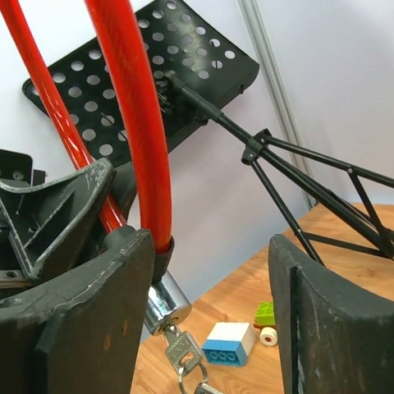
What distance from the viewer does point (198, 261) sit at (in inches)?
32.21

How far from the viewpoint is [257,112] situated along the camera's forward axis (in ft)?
2.926

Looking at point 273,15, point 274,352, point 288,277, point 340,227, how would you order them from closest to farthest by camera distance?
point 288,277
point 274,352
point 340,227
point 273,15

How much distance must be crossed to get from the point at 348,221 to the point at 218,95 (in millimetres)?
347

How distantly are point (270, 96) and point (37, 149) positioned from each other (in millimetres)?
571

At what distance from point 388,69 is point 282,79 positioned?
282mm

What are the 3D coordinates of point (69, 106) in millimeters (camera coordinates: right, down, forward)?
(-225, -161, 642)

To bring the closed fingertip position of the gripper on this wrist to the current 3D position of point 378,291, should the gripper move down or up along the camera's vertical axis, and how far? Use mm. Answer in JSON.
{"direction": "down", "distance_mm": 134}

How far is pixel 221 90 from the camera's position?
703mm

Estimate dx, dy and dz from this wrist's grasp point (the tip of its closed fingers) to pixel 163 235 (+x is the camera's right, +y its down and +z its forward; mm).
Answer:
(-21, 1, 13)

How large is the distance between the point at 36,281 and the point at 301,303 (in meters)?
0.182

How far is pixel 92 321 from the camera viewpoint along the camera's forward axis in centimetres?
8.3

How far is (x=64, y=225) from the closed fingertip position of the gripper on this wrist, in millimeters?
117

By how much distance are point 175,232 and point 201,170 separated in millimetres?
153

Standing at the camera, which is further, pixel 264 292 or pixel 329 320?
pixel 264 292

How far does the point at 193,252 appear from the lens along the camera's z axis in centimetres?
81.0

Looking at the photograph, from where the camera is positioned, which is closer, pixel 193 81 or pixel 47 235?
pixel 47 235

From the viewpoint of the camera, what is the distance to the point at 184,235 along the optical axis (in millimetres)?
801

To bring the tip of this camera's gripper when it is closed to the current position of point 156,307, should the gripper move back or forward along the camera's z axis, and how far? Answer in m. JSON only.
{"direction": "forward", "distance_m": 0.025}

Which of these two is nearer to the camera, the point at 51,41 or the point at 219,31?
the point at 51,41

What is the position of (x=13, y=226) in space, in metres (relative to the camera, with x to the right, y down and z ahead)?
(-0.120, 0.019, 0.240)

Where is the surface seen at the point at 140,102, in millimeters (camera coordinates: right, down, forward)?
(-20, -35, 130)

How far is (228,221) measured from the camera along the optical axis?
0.853 meters

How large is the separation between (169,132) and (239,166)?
270mm

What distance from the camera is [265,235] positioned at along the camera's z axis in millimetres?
905

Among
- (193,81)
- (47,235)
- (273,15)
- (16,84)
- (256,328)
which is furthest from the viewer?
(273,15)

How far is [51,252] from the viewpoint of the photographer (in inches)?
8.27
